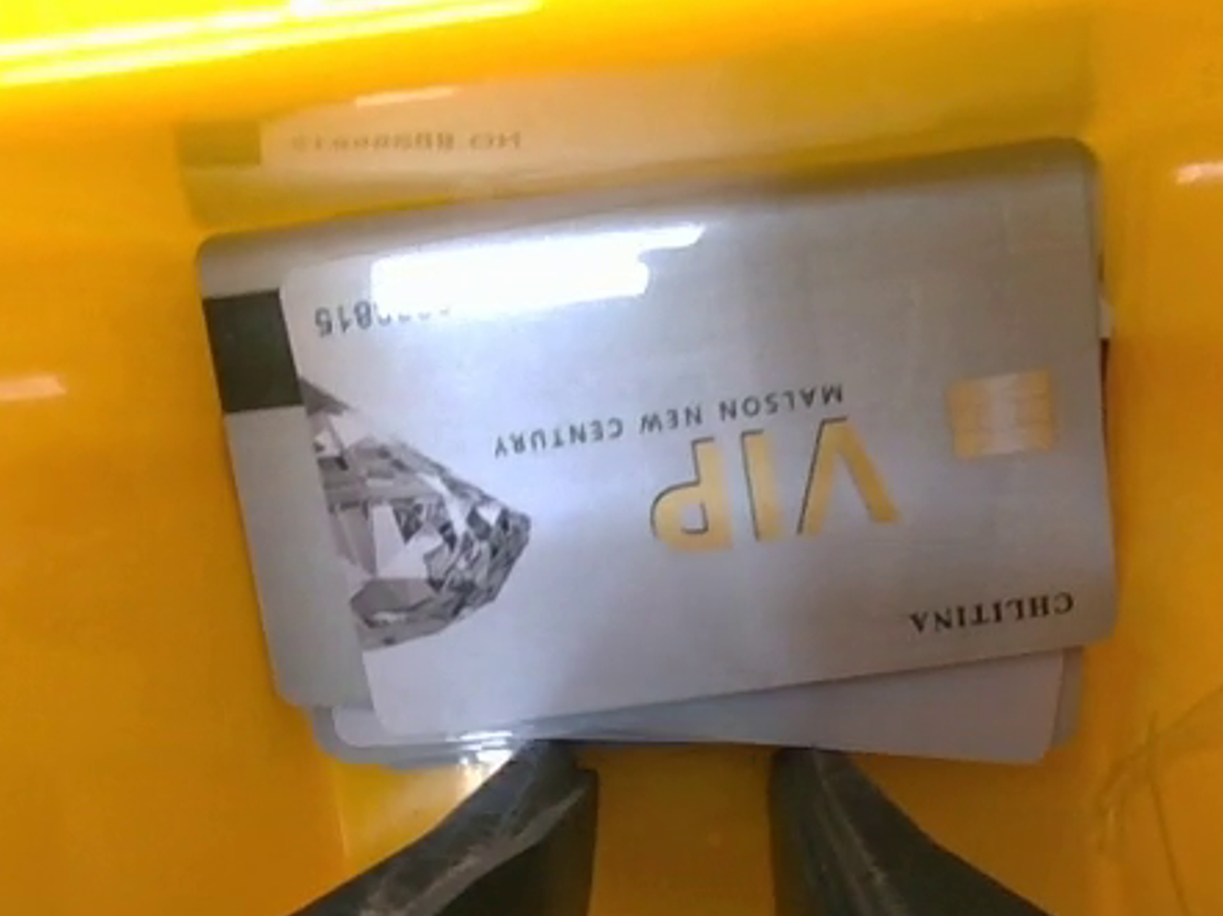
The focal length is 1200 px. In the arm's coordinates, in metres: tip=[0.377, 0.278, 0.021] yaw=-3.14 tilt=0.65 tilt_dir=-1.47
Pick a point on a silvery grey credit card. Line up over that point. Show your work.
Silvery grey credit card: at (706, 422)
Where the gripper would land: (682, 768)
Offset right in the picture: about 0.003 m
Offset up in the picture: about 0.043 m
Picture right, in the arm's axes = (cos(yaw), sin(yaw)) = (cos(-3.14), sin(-3.14)) = (-1.000, -0.002)
Picture up, in the arm's axes = (-sin(yaw), cos(yaw)) = (0.002, -1.000)
Move = offset right * picture right + offset up * picture up = 0.003 * (-1.000, -0.002) + 0.043 * (0.002, -1.000) = (-0.003, -0.043) m
Goal = tip + move = (0.377, 0.278) + (-0.003, -0.043) = (0.374, 0.235) m
Distance to move = sqrt((-0.003)^2 + (-0.043)^2) = 0.043 m
Lined up before the move (within 0.02 m)? 0.043 >= 0.02, so no
